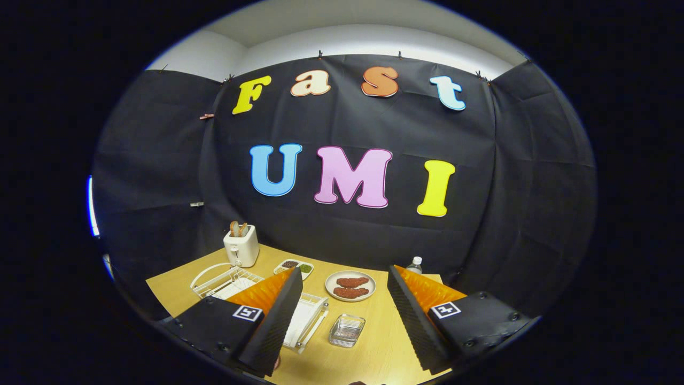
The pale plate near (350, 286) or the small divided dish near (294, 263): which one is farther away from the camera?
The small divided dish

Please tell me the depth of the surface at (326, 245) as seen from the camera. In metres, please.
0.884 metres

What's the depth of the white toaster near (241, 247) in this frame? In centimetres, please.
61.3 centimetres

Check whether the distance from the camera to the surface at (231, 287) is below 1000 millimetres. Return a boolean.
True

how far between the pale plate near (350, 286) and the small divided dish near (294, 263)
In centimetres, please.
29.7 centimetres

